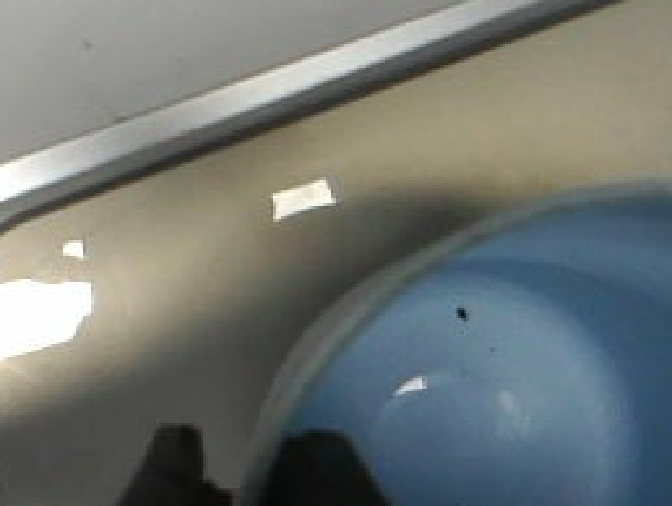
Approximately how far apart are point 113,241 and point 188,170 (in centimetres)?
1.5

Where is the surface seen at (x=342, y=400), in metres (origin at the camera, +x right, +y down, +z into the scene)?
(0.001, 0.022, 0.195)

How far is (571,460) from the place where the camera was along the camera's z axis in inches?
7.64

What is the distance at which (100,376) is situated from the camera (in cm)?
18.3

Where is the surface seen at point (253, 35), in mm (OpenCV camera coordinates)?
(-14, -38, 222)

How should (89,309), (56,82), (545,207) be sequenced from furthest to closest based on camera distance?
(56,82), (89,309), (545,207)

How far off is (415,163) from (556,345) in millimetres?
34

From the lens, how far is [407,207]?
188 millimetres

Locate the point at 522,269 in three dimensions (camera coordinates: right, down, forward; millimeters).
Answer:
(27, 2, 188)

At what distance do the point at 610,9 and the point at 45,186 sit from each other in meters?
0.088

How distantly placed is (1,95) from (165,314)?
59 mm

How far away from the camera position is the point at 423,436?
195mm

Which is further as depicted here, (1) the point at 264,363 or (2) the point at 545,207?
(1) the point at 264,363

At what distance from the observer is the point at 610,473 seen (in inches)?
7.58

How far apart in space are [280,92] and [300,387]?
0.141 feet

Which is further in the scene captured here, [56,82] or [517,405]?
[56,82]

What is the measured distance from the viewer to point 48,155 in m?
0.187

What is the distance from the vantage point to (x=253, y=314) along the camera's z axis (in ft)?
0.608

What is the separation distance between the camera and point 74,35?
0.218 meters

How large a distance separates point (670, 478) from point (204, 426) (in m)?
0.067

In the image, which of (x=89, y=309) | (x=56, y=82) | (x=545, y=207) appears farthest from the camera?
(x=56, y=82)

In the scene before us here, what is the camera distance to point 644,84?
19.4cm

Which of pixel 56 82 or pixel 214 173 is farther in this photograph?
pixel 56 82
